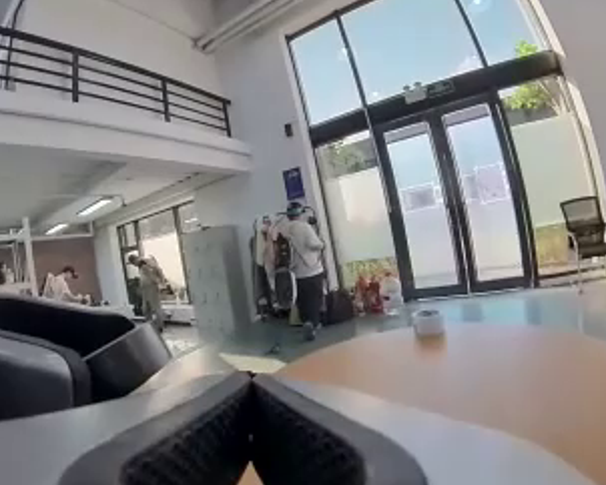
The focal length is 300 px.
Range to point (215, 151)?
Approximately 12.1 ft.
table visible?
yes
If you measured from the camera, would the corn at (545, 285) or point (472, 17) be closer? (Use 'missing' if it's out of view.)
missing
